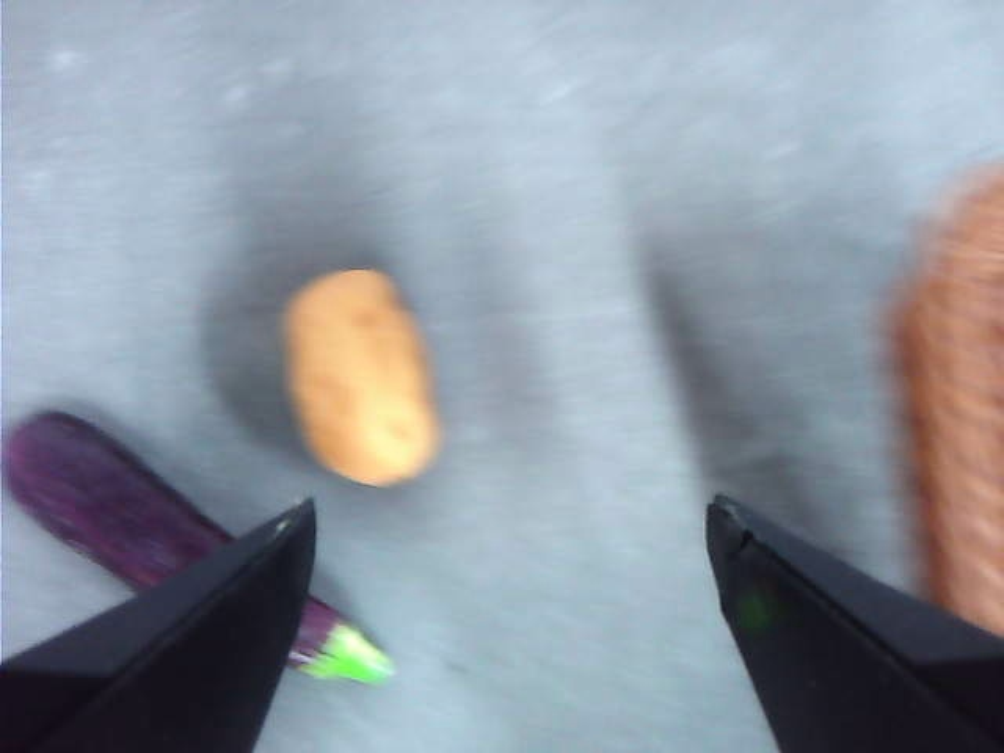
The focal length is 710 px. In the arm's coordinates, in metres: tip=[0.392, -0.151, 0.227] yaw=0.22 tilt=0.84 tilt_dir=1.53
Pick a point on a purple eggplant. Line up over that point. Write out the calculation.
Purple eggplant: at (109, 510)
Going straight down, the gripper lands at: (388, 636)
Error right in the picture ≈ -0.112 m
Error up in the picture ≈ 0.040 m
Picture right, in the arm's axes = (cos(yaw), sin(yaw)) = (cos(0.22), sin(0.22)) = (0.976, 0.218)
Picture up, in the arm's axes = (-sin(yaw), cos(yaw)) = (-0.218, 0.976)
Move = error right × picture right + error up × picture up = -0.112 × (0.976, 0.218) + 0.040 × (-0.218, 0.976) = (-0.118, 0.015) m
Goal = tip + move = (0.392, -0.151) + (-0.118, 0.015) = (0.274, -0.136) m
Distance to move = √((-0.118)² + 0.015²) = 0.119 m
Lined up before moving (within 0.02 m)? 0.119 ≥ 0.02, so no
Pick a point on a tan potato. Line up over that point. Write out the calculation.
Tan potato: at (363, 378)
Going straight down, the gripper lands at: (388, 636)
Error right in the picture ≈ -0.024 m
Error up in the picture ≈ 0.096 m
Picture right, in the arm's axes = (cos(yaw), sin(yaw)) = (cos(0.22), sin(0.22)) = (0.976, 0.218)
Picture up, in the arm's axes = (-sin(yaw), cos(yaw)) = (-0.218, 0.976)
Move = error right × picture right + error up × picture up = -0.024 × (0.976, 0.218) + 0.096 × (-0.218, 0.976) = (-0.044, 0.088) m
Goal = tip + move = (0.392, -0.151) + (-0.044, 0.088) = (0.348, -0.063) m
Distance to move = √((-0.044)² + 0.088²) = 0.098 m
Lined up before moving (within 0.02 m)? 0.098 ≥ 0.02, so no
